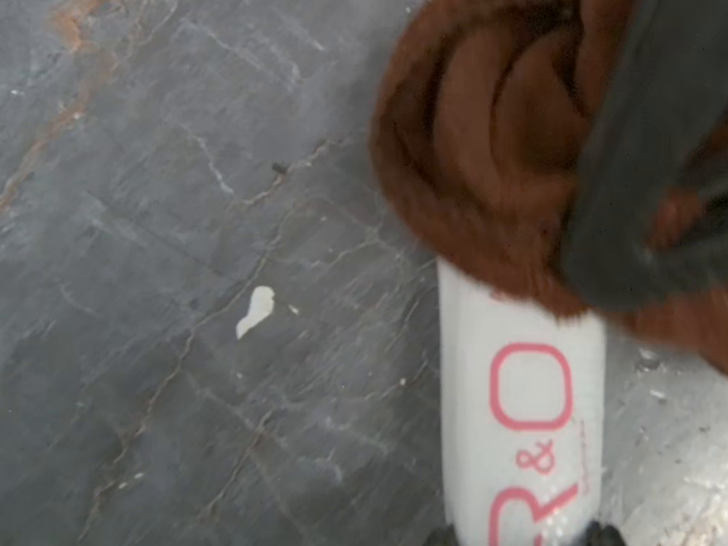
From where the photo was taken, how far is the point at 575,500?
8.7 cm

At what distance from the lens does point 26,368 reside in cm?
14.6

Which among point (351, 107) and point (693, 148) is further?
point (351, 107)

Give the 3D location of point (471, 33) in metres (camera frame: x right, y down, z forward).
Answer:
(0.021, -0.045, 0.108)

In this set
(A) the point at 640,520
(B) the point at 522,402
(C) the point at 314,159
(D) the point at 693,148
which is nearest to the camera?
(D) the point at 693,148

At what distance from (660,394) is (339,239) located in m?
0.081

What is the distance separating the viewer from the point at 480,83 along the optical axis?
4.08 inches

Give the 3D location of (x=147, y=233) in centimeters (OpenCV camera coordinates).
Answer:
(-4.7, -0.9, 14.5)

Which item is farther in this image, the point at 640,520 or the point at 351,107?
the point at 351,107

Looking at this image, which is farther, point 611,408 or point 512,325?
point 611,408

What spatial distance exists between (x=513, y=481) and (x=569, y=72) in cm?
7.3

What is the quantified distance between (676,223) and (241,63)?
0.111 m

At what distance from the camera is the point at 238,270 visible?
14.0cm

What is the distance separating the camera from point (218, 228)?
0.467 feet

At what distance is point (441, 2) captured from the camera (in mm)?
109

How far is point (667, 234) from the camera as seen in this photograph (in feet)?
0.265

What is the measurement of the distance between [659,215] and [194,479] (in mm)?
108

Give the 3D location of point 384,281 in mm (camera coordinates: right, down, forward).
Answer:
(6, 2, 133)

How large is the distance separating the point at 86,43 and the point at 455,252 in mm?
111

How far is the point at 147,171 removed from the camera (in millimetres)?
148

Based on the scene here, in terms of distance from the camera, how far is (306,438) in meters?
0.131

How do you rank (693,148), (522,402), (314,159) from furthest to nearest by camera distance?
(314,159) → (522,402) → (693,148)
